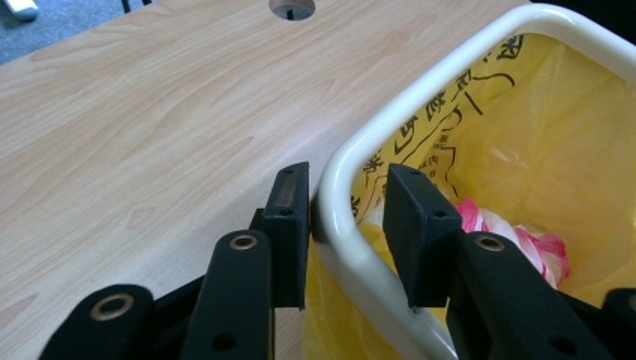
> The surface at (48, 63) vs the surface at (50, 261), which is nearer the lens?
The surface at (50, 261)
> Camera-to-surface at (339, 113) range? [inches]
11.4 inches
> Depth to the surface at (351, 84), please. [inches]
12.1 inches
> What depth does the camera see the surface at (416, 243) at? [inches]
3.0 inches
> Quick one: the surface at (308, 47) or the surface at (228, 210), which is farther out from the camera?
The surface at (308, 47)
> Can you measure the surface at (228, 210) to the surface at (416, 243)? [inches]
7.3 inches
